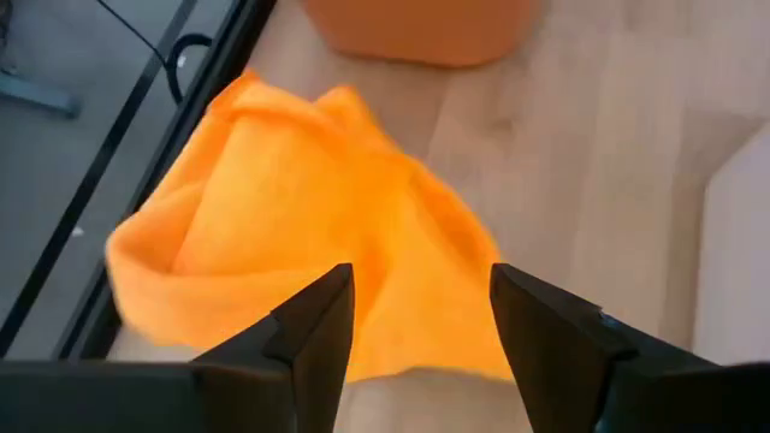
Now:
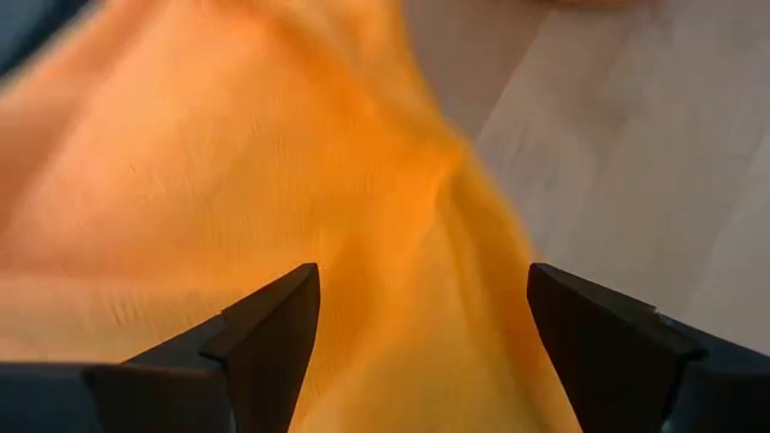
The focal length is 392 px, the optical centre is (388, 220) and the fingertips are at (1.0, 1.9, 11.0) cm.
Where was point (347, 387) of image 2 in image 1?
[375, 320]
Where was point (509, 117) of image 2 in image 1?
[442, 144]
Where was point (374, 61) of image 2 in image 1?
[356, 133]
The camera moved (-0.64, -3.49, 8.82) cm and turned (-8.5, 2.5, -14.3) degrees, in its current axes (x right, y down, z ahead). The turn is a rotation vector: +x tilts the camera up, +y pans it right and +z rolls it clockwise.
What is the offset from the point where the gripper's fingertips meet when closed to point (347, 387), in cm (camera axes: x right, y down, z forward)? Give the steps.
Match in image 1: (375, 320)
Lens distortion: small
With the camera's turn undone = (375, 320) rotated by (8.5, -2.5, 14.3) degrees = (342, 253)
Parallax in y = 253 - 387 = -134 px
Pixels from centre = 253 - 220 = 33 px
Depth = (focal length * move down - pixels from centre * move ahead) / parallax = (392 * (-3.49) - 33 * 8.82) / (-134) = (-1368.08 - 291.06) / (-134) = -1659.14 / (-134) = 12.4 cm
Right of the camera = (x - centre x) * depth / focal length = (347 - 388) * 12.4 / 392 = -1.3 cm
Down from the camera = (y - centre y) * depth / focal length = (387 - 220) * 12.4 / 392 = 5.3 cm
Offset = (right, down, depth) - fingertips = (-1.3, 5.3, 12.4) - (1.0, 1.9, 11.0) = (-2.3, 3.4, 1.4) cm
Between the fingers? no
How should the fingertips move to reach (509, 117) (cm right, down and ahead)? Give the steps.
Match in image 1: (442, 144)
Lens distortion: small
With the camera's turn undone = (442, 144) rotated by (8.5, -2.5, 14.3) degrees = (452, 97)
Parallax in x = 452 - 509 = -57 px
Pixels from centre = 452 - 388 = 64 px
Depth = (focal length * move right - pixels from centre * move ahead) / parallax = (392 * (-0.64) - 64 * 8.82) / (-57) = (-250.88 - 564.48) / (-57) = -815.36 / (-57) = 14.3 cm
Right of the camera = (x - centre x) * depth / focal length = (509 - 388) * 14.3 / 392 = 4.4 cm
Down from the camera = (y - centre y) * depth / focal length = (117 - 220) * 14.3 / 392 = -3.8 cm
Offset = (right, down, depth) - fingertips = (4.4, -3.8, 14.3) - (1.0, 1.9, 11.0) = (3.4, -5.7, 3.3) cm
Between the fingers? no
